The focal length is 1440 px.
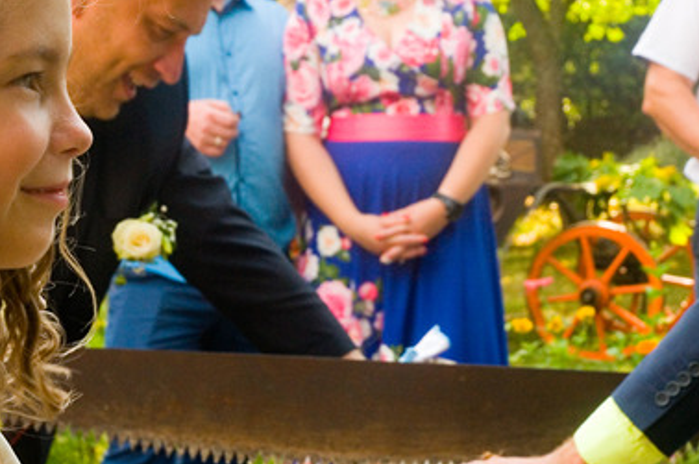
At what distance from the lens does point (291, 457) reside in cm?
457

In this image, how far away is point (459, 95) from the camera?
17.8 ft

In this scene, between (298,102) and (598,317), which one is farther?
(598,317)

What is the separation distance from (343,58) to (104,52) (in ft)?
6.22

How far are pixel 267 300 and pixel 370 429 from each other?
644 mm

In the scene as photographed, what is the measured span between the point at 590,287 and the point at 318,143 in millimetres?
4637

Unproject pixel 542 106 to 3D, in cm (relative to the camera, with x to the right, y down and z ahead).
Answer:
(247, -161, 1826)

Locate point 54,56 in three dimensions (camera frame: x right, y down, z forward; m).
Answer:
(-0.32, -0.19, 1.60)

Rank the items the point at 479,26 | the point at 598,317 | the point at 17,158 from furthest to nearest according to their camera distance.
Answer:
the point at 598,317 > the point at 479,26 > the point at 17,158

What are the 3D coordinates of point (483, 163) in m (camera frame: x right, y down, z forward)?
(0.50, -0.25, 5.29)

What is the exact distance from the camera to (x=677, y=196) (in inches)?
401

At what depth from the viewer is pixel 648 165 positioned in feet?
34.4

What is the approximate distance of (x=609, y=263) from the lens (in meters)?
10.9

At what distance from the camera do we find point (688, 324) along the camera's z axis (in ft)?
9.35

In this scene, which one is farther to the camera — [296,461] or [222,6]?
[222,6]

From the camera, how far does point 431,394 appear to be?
4380mm

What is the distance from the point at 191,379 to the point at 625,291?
570cm

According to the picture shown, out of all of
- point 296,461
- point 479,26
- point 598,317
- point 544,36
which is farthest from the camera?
point 544,36

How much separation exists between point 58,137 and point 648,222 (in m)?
9.91

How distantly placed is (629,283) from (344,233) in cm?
566

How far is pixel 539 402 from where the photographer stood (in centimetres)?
432

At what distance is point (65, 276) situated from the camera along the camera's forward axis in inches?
148

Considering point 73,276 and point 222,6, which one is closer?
point 73,276
